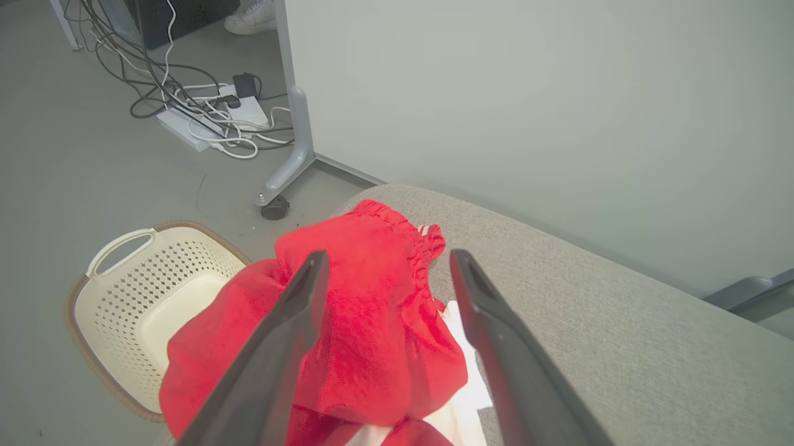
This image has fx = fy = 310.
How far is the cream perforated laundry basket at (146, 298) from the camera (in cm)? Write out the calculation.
True size ≈ 26.7 cm
Endpoints: (102, 381), (189, 221)
Apparent size = sqrt((189 - 102)^2 + (381 - 221)^2) = 182 px
Distance from the camera = focal length * true size / apparent size = 310 * 26.7 / 182 = 45.5 cm
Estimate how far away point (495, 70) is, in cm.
44.1
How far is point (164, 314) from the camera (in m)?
0.582
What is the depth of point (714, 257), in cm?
50.2
